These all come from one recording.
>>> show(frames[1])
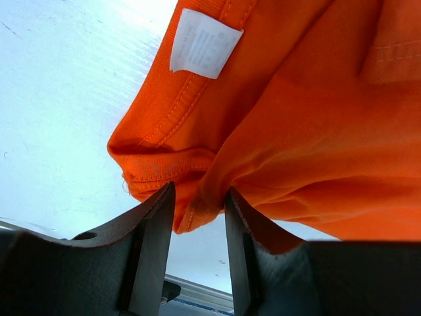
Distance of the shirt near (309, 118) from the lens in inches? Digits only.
4.9
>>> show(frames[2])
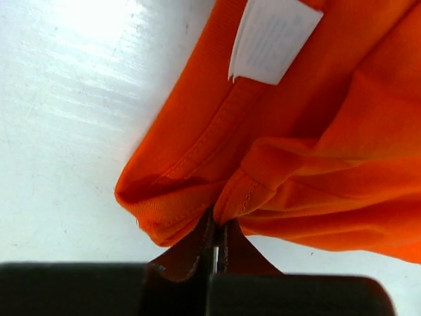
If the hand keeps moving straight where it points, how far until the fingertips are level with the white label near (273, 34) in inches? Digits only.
0.4
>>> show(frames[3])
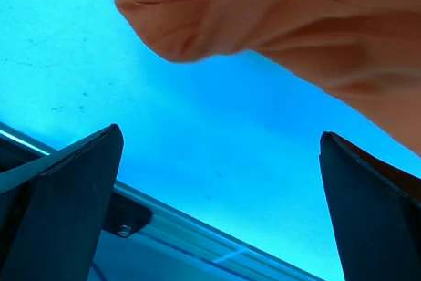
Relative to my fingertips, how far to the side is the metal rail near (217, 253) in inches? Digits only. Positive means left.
0.5
